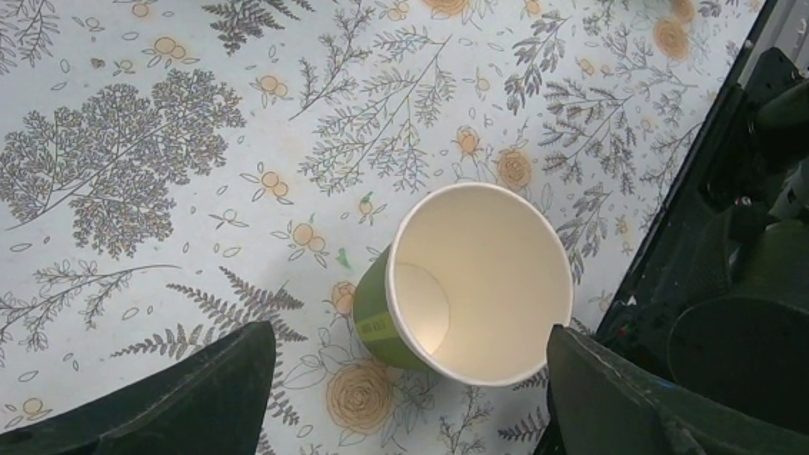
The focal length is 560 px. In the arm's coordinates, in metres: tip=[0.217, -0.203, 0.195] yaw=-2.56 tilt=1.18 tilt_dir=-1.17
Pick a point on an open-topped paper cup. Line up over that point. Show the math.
Open-topped paper cup: pixel (466, 292)
Going straight down, the gripper lands at: (291, 380)
Error right in the image ≈ 0.093 m
Error up in the image ≈ 0.052 m
Image right, in the arm's axes = (cos(yaw), sin(yaw)) = (cos(-2.56), sin(-2.56)) = (-0.836, -0.549)
Image up, in the arm's axes = (-sin(yaw), cos(yaw)) = (0.549, -0.836)
Move = error right * image right + error up * image up = 0.093 * (-0.836, -0.549) + 0.052 * (0.549, -0.836) = (-0.049, -0.095) m
New position = tip + move = (0.217, -0.203) + (-0.049, -0.095) = (0.168, -0.298) m
Length of the move = sqrt((-0.049)^2 + (-0.095)^2) = 0.107 m
Already lined up (within 0.02 m)? 0.107 >= 0.02, so no
